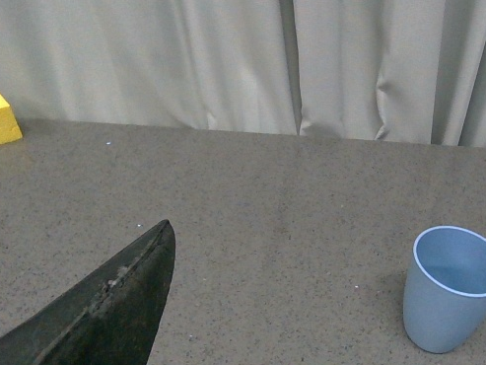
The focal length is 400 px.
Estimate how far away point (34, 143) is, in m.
0.64
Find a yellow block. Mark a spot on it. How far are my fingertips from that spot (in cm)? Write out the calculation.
Where the fingertips would meet: pixel (334, 246), depth ~ 10.2 cm
Yellow block: pixel (0, 118), depth ~ 60.7 cm
Ahead = object depth - fingertip depth = 60.7 - 10.2 = 50.5 cm
Right of the fingertips ~ -47.6 cm
Down from the fingertips ~ -9.1 cm
Total distance = sqrt(ahead**2 + right**2 + down**2) = sqrt(50.5**2 + (-47.6)**2 + (-9.1)**2) = 70.0 cm
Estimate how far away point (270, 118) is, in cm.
68.1
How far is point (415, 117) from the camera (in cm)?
66.0
